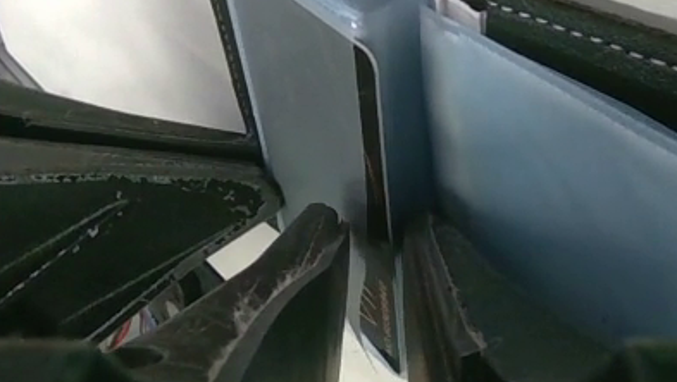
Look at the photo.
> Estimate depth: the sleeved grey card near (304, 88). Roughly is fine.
approximately 6 inches
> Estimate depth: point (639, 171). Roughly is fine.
approximately 4 inches
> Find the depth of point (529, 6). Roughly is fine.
approximately 4 inches
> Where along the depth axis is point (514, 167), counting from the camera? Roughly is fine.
approximately 5 inches
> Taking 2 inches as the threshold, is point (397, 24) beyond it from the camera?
yes
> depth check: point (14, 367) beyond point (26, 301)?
no
